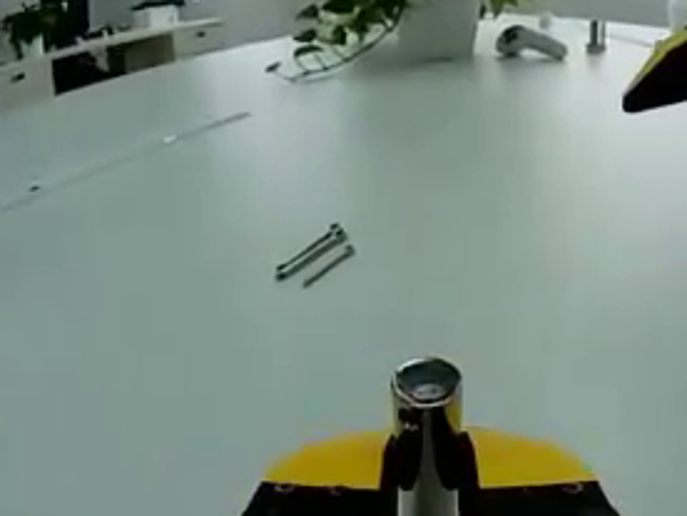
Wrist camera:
Q: Determine whether the surface at (x=56, y=16) or the metal pin near (x=429, y=420) is closer to the camera.
A: The metal pin near (x=429, y=420).
Q: How far is the surface at (x=312, y=138) from where the picture was taken? Report lengths in centimeters. No need to be exact.
A: Approx. 46 centimeters.
Q: By what amount is the surface at (x=297, y=180) deeper than the surface at (x=533, y=195)? Report lengths in centimeters. No need to be exact.
A: Approx. 6 centimeters.
